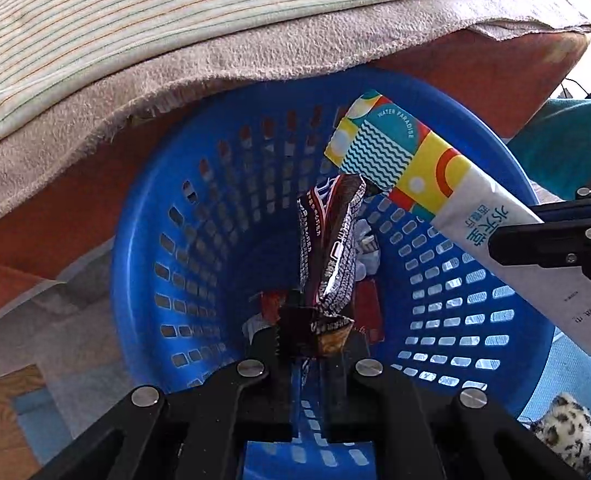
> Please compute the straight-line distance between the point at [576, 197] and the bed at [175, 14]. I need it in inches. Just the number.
7.9
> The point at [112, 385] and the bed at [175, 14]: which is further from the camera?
point at [112, 385]
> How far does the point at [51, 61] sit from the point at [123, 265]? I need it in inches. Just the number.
4.0
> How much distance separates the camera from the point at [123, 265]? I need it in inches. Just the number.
5.7
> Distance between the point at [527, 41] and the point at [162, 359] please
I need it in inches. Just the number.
13.3
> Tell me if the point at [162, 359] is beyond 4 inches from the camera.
yes
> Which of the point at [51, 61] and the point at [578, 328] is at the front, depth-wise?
point at [51, 61]
